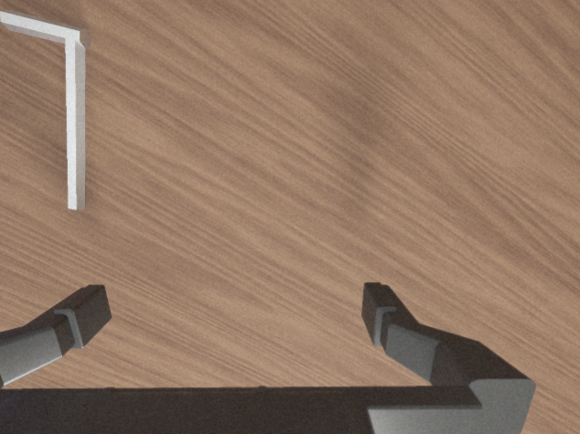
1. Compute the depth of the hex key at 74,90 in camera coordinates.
It's roughly 10.3 cm from the lens.
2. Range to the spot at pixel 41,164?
Estimated at 11.6 cm.
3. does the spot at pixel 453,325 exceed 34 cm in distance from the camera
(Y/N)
N.
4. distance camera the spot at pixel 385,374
Depth: 15.6 cm.
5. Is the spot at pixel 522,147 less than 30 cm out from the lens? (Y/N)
Y.
